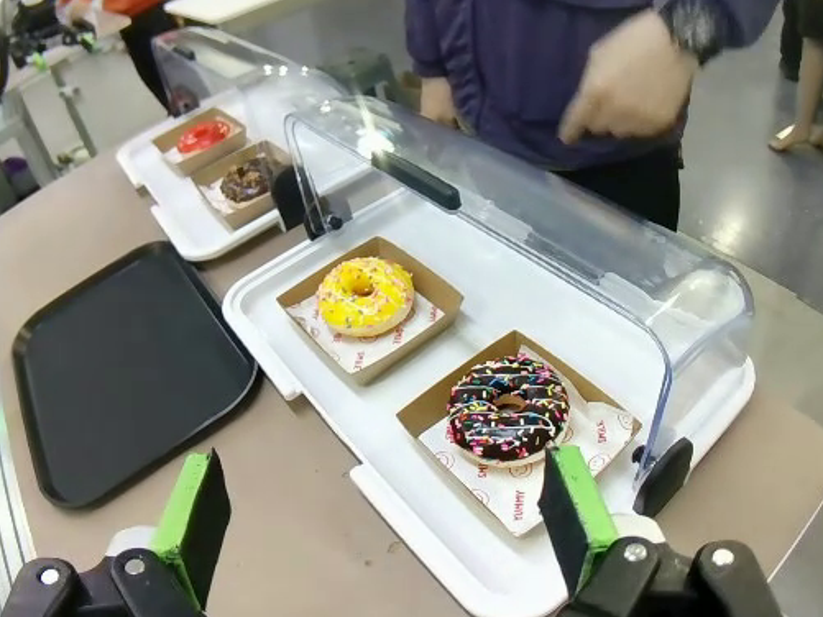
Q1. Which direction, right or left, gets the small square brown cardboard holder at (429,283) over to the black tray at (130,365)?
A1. left

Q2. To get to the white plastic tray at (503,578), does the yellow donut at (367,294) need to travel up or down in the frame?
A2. down

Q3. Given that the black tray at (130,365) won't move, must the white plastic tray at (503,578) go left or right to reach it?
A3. left

